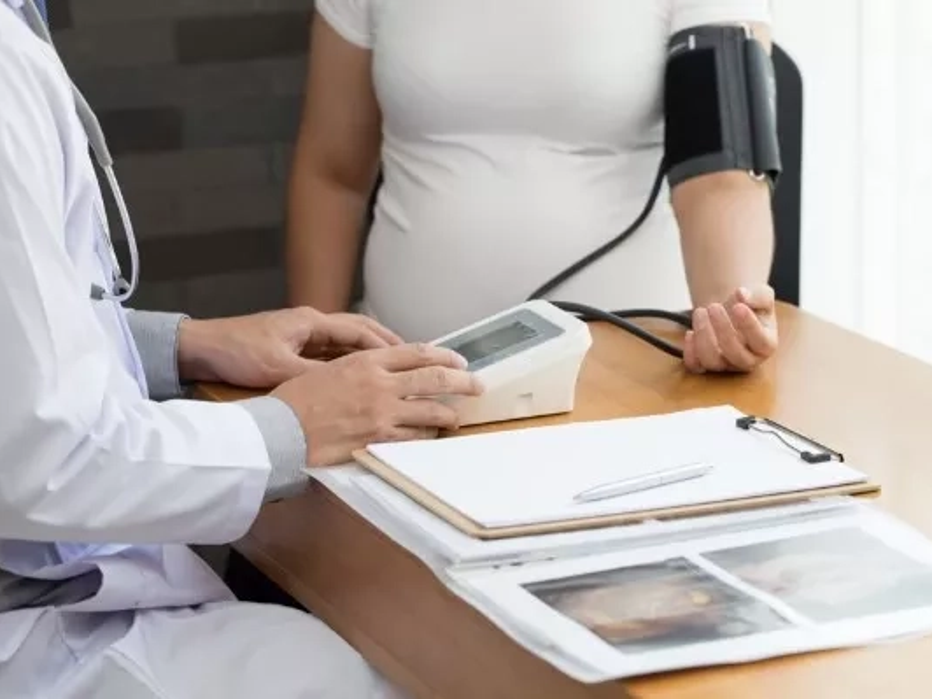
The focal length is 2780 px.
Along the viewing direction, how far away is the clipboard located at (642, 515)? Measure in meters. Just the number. 1.85
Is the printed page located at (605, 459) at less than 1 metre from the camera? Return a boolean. false
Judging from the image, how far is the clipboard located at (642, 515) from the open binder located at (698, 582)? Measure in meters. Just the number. 0.10
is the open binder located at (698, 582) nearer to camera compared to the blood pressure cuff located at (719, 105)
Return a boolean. true
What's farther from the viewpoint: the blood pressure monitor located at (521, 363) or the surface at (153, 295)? surface at (153, 295)
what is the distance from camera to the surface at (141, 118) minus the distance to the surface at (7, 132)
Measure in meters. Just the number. 1.04
